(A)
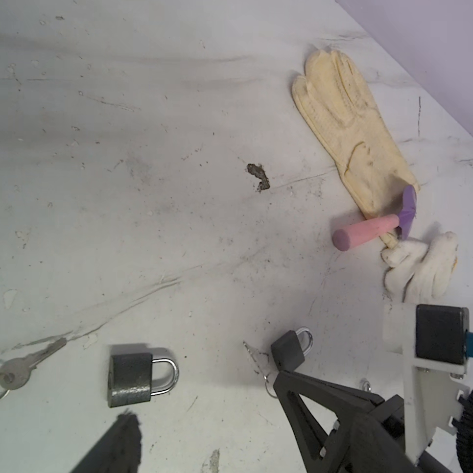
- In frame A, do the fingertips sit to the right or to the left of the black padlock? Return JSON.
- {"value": "right"}
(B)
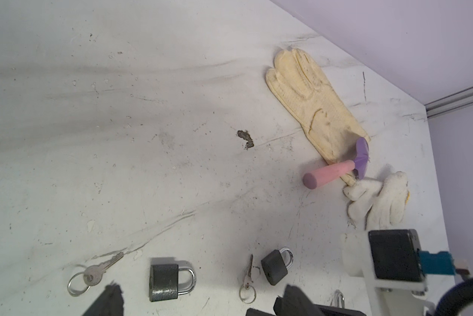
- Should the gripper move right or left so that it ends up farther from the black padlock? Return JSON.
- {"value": "right"}
